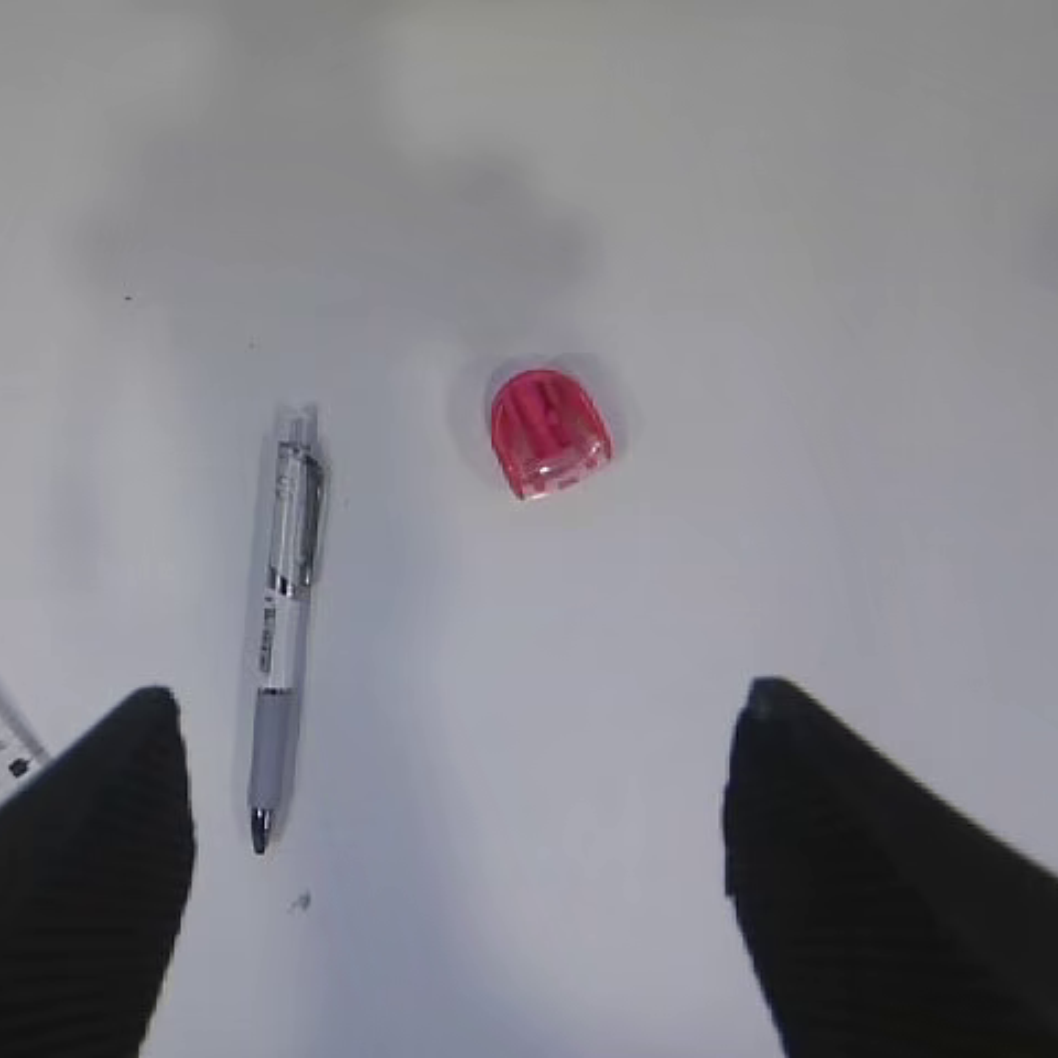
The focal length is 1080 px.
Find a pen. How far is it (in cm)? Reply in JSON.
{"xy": [296, 463], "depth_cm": 36.8}
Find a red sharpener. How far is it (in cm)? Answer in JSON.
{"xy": [552, 441], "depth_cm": 35.8}
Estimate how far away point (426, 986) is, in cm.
36.9
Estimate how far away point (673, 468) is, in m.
0.369
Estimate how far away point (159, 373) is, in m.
0.380
